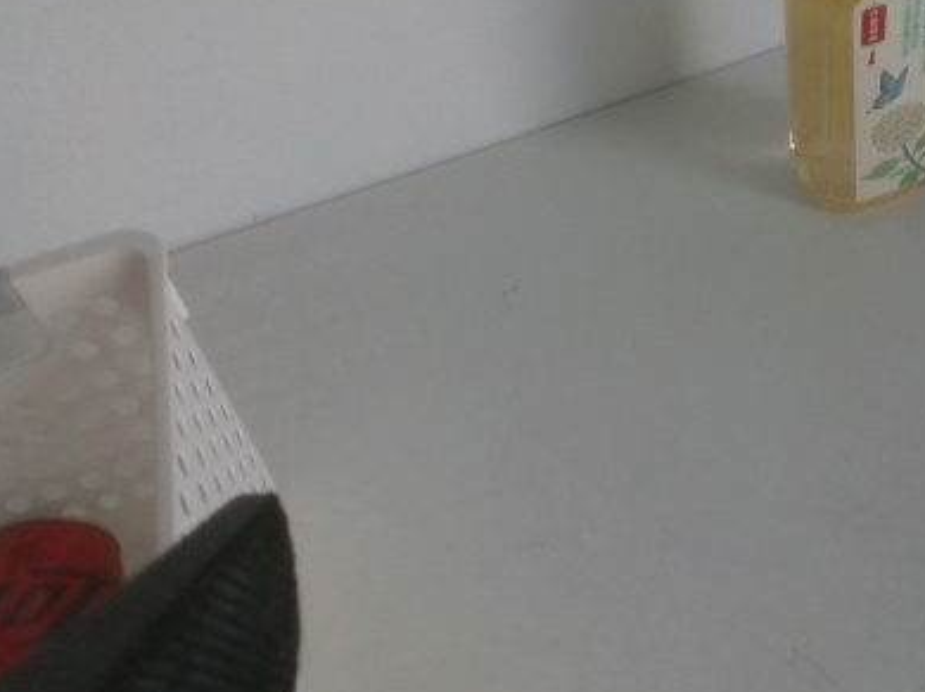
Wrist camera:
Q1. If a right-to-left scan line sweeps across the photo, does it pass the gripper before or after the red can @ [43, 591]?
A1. before

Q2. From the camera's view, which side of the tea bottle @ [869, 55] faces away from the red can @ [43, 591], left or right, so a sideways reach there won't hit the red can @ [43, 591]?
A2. right

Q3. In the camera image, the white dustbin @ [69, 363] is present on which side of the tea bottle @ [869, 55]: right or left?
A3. left

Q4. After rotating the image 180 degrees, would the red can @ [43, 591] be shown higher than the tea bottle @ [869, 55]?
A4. yes

